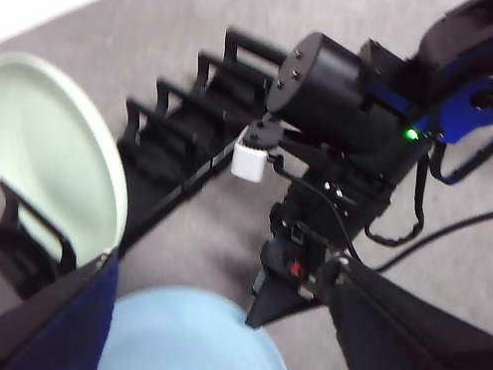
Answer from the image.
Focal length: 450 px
The green plate near (53, 151) sits 340mm from the gripper's fingertips.
The axial distance from the jaws to the blue plate near (181, 350) is 204mm.
The end effector points straight at the blue plate near (181, 350) after shifting 35mm to the left and 216mm down.
